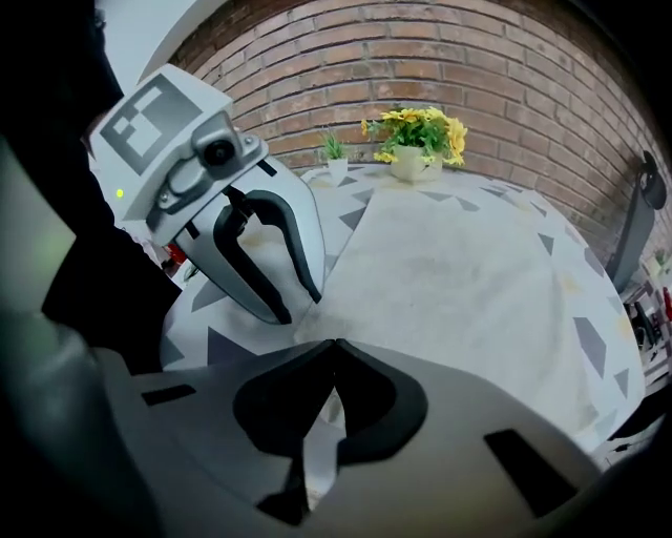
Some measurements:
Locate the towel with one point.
x=462, y=274
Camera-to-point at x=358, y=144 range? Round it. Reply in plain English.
I'd estimate 39cm.
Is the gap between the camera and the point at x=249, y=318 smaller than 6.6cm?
No
